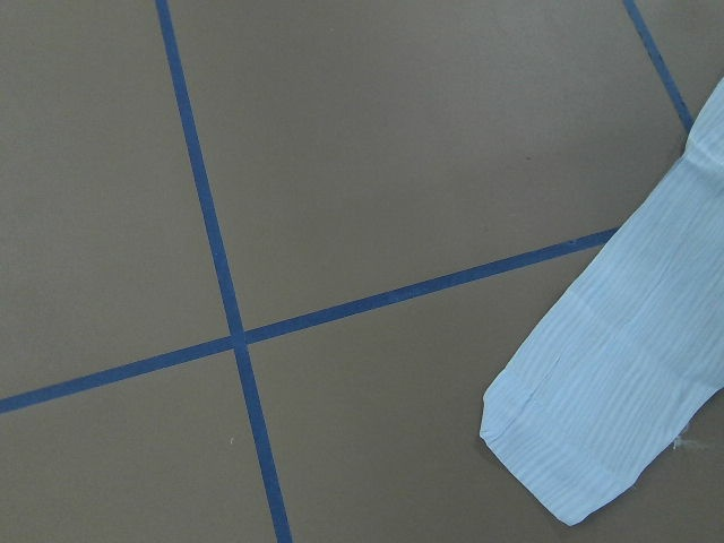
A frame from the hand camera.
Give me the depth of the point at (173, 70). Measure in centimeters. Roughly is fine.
Approximately 44 centimeters.
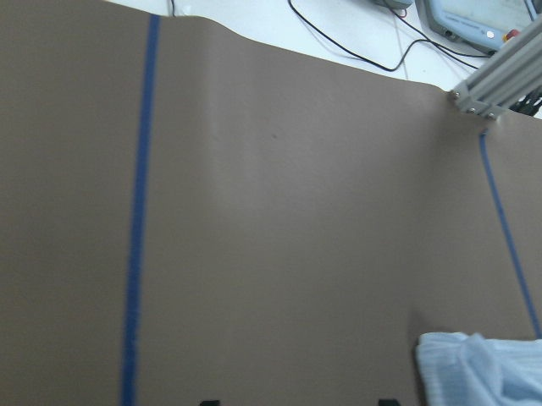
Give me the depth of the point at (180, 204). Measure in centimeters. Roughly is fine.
Approximately 38 centimeters.
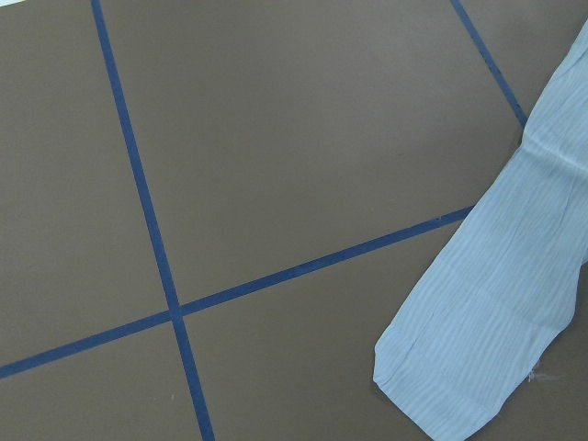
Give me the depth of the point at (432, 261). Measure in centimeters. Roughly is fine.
Approximately 41 centimeters.
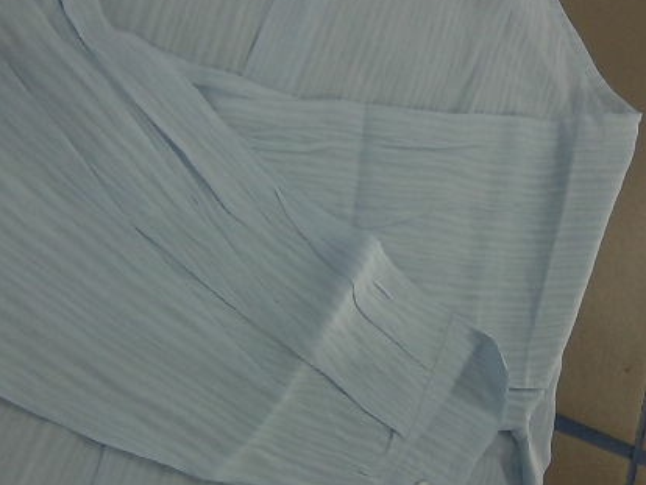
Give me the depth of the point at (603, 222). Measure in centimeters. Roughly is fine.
Approximately 45 centimeters.
